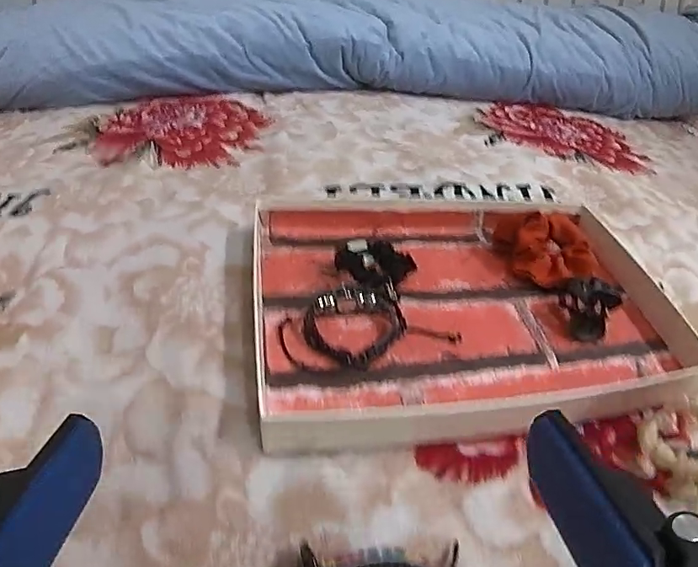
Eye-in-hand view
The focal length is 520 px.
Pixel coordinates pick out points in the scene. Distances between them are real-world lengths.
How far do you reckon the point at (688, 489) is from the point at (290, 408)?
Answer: 10.3 in.
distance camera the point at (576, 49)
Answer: 32.7 in.
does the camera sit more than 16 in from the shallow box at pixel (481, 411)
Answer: No.
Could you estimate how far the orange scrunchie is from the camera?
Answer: 16.8 in.
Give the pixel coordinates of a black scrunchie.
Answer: (371, 264)
